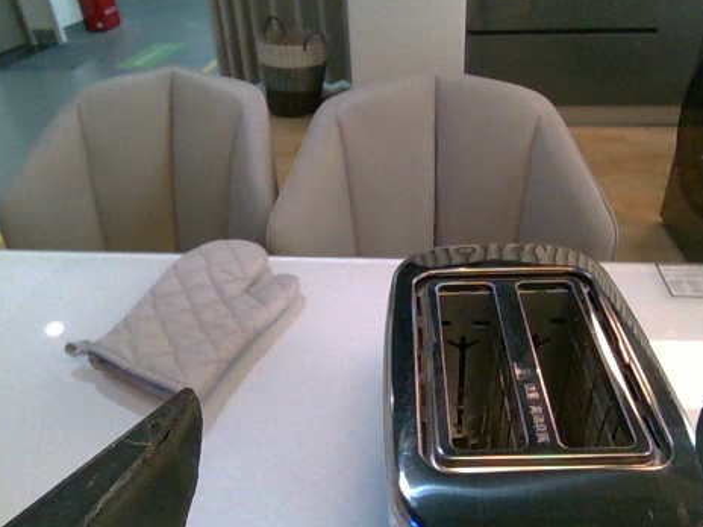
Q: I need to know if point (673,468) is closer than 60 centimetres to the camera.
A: yes
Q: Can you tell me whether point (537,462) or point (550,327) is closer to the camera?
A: point (537,462)
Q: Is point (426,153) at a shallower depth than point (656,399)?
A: no
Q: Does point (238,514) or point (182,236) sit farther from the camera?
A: point (182,236)
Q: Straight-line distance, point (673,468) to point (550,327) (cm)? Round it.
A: approx. 16 centimetres
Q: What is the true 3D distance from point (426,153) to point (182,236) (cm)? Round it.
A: approx. 45 centimetres
